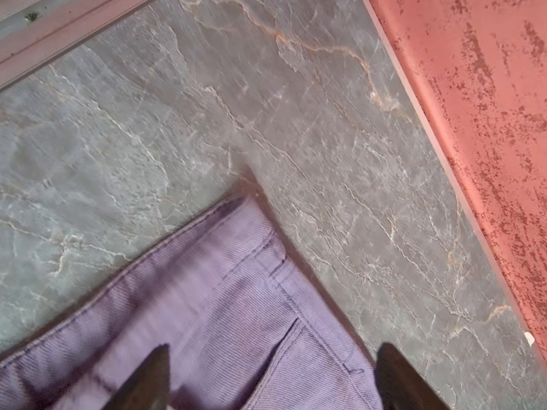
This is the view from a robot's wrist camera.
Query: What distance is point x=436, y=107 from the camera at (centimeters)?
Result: 30.5 centimeters
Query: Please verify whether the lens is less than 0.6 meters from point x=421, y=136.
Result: yep
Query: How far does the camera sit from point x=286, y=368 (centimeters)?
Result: 23.7 centimeters
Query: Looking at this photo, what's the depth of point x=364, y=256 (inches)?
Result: 10.5 inches
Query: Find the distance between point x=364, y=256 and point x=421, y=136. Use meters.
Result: 0.125 meters
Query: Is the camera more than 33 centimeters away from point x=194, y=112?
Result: nope
